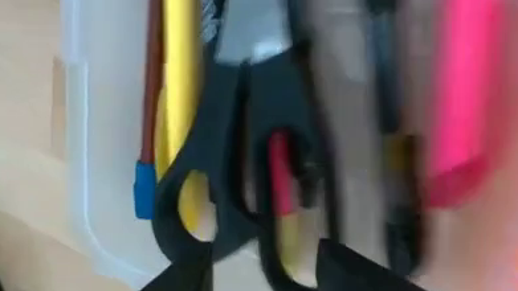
<question>How much do I need to move up or down, in my own frame, to center the gripper on the pink pen at pixel column 470, row 56 (m)? Round it.</question>
<answer>up: 0.05 meters</answer>
<question>How far must the end effector travel sideways and vertically to aim directly at the yellow pencil at pixel column 179, row 44 (m)? Round it.</question>
<answer>left: 0.02 meters and up: 0.05 meters</answer>
<question>Along the approach axis only, how far from the fingertips to the yellow pencil at pixel column 179, row 44 (m)? Round it.</question>
<answer>0.04 meters</answer>
<question>Give me the range from the camera to the black pen at pixel column 386, row 93. Give it in m. Round it.</question>
<answer>0.11 meters</answer>
<question>For a straight-on approach to the black pen at pixel column 386, row 93, what lateral and vertical repositioning does the gripper need first (m)? Round it.</question>
<answer>right: 0.03 meters and up: 0.04 meters</answer>
<question>What forward advance puts the fingertips level with the black-handled scissors at pixel column 251, row 135 (m)? Round it.</question>
<answer>0.02 meters</answer>
<question>quick one: wrist camera frame, up or down for the fingers to point at the black-handled scissors at pixel column 251, row 135</question>
<answer>up</answer>
<question>Do we move right or left to line up with the pink pen at pixel column 470, row 56?</question>
<answer>right</answer>
